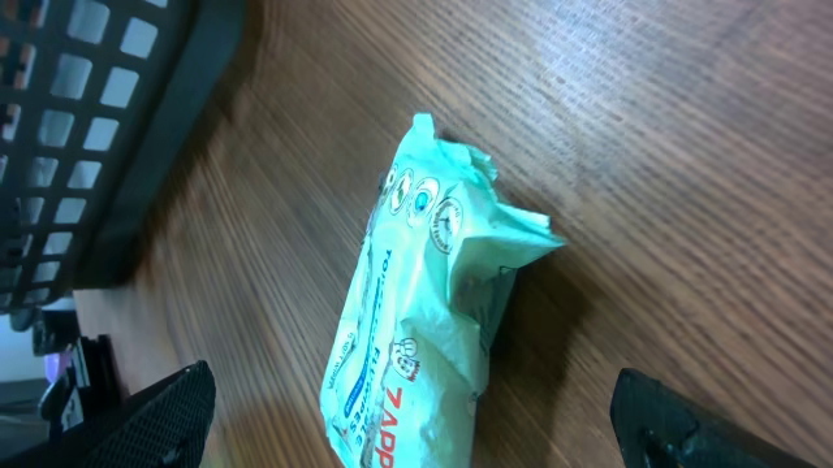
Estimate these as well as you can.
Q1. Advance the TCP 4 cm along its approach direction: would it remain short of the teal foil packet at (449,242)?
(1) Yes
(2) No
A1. (2)

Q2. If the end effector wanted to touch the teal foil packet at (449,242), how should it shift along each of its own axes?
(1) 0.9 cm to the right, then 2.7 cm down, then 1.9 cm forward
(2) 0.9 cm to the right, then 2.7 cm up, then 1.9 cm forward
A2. (2)

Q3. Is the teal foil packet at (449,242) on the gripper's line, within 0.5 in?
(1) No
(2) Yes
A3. (1)

